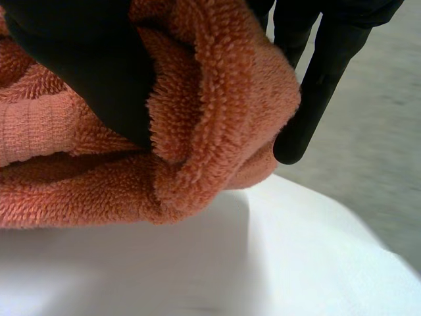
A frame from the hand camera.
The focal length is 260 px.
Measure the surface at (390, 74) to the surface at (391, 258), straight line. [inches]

Straight line: 12.4in.

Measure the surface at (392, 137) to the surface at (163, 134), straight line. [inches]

Straight line: 20.8in.

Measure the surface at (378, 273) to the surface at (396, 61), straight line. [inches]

Straight line: 14.5in.

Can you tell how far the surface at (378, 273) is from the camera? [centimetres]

The surface at (378, 273) sits about 26.6cm away.

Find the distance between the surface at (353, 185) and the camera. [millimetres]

It's about 504mm away.

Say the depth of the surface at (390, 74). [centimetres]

The surface at (390, 74) sits about 45.0cm away.

